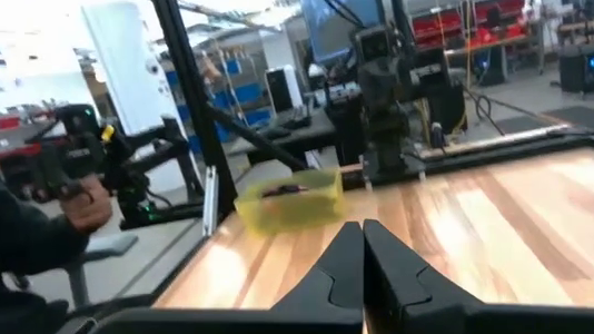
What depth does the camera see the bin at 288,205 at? 24.0 inches or so.
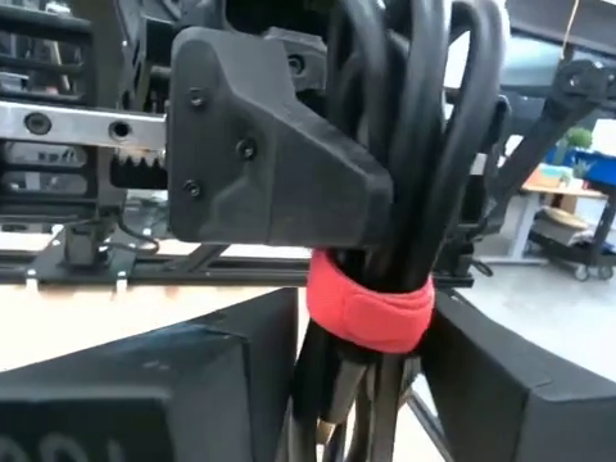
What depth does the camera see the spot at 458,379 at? 3.0 inches or so.
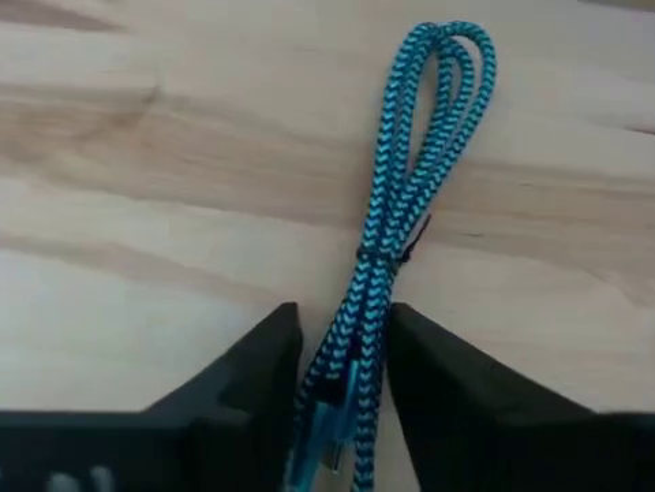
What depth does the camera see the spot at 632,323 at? 4.6 inches or so.
